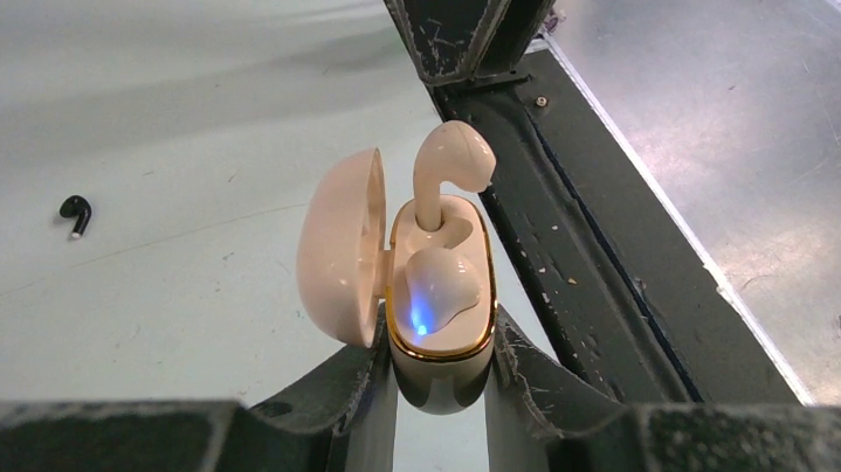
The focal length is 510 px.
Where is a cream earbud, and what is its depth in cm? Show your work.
Location: (456, 159)
Edge pixels: (414, 198), (483, 139)
Span in the image = sqrt((483 - 414)**2 + (198 - 139)**2) = 91 px
Actual span ~ 2.1 cm
Distance = focal length * actual span / span in the image = 510 * 2.1 / 91 = 11.8 cm
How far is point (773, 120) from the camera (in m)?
0.441
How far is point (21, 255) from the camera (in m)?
0.334
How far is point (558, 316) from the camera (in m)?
0.327
